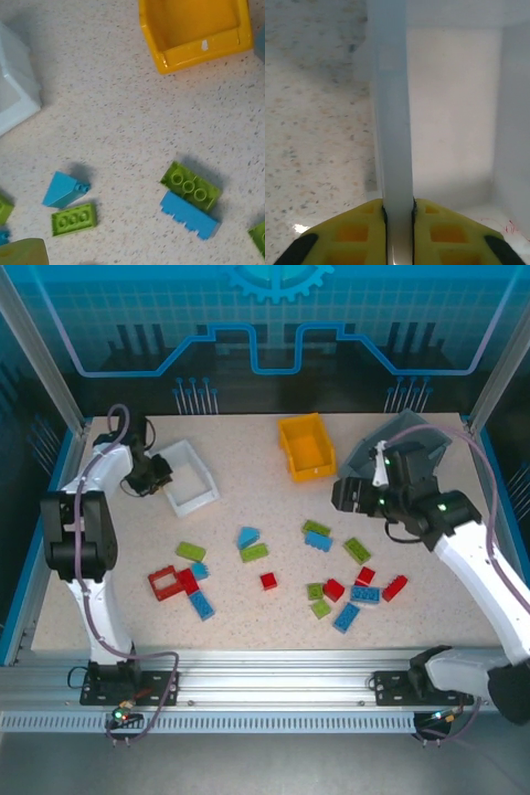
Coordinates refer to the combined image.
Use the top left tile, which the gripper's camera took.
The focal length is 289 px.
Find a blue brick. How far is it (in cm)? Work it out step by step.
Location: (188, 216)
Edges: (162, 200), (214, 233)
Span in the image = √((214 − 162)² + (233 − 200)²) = 62 px
Physical span ≈ 6.5 cm
Depth = focal length × physical span / span in the image = 289 × 6.5 / 62 = 30.3 cm
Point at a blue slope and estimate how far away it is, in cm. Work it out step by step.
Location: (62, 191)
Edges: (48, 186), (77, 199)
Span in the image = √((77 − 48)² + (199 − 186)²) = 32 px
Physical span ≈ 4.1 cm
Depth = focal length × physical span / span in the image = 289 × 4.1 / 32 = 37.0 cm
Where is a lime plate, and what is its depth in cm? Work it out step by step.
Location: (73, 219)
Edges: (71, 208), (76, 230)
Span in the image = √((76 − 71)² + (230 − 208)²) = 23 px
Physical span ≈ 3.0 cm
Depth = focal length × physical span / span in the image = 289 × 3.0 / 23 = 37.7 cm
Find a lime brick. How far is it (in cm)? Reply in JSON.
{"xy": [191, 185], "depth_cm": 32.9}
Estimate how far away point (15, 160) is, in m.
0.46
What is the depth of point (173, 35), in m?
0.41
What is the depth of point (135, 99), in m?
0.41
